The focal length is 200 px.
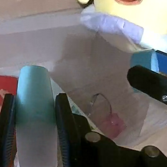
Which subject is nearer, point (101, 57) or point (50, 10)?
point (101, 57)

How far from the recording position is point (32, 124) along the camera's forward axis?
105 millimetres

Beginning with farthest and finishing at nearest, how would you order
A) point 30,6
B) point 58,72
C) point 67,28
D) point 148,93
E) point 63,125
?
point 30,6, point 58,72, point 67,28, point 148,93, point 63,125

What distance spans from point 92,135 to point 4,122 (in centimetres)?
4.0

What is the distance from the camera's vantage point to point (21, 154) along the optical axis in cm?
10.6

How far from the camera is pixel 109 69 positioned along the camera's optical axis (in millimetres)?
273

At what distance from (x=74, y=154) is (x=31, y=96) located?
0.174ft

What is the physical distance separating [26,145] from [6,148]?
32 millimetres

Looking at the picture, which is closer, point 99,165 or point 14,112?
point 99,165

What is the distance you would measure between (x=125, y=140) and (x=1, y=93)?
158mm

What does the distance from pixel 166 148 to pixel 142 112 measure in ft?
0.212

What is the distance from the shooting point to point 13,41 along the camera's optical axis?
0.205 metres

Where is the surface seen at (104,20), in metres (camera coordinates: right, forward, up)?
(0.031, 0.253, 0.083)

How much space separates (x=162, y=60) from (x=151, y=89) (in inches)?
2.06

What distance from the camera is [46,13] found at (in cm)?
32.8

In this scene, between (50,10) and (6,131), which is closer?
(6,131)

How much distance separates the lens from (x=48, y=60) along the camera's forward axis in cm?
26.6

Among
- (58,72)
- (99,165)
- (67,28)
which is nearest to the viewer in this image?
(99,165)

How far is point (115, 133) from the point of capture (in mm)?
234

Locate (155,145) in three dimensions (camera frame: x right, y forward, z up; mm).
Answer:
(101, 246, -86)

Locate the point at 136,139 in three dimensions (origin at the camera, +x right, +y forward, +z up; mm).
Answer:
(70, 241, -73)

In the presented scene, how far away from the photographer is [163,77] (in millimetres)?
141

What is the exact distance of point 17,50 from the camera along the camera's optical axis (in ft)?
0.720
